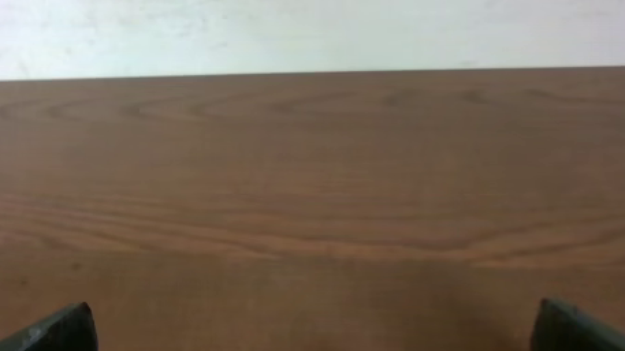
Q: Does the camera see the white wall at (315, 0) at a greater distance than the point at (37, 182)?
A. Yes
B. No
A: A
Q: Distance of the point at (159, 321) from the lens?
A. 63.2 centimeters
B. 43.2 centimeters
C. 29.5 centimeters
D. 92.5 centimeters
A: C
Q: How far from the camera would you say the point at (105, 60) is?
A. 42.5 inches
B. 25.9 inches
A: B
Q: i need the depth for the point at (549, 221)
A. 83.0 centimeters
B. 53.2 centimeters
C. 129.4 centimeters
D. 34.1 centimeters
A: D
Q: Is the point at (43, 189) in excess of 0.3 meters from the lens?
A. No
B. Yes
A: B
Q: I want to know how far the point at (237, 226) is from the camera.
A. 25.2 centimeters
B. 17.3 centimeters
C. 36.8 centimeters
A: C
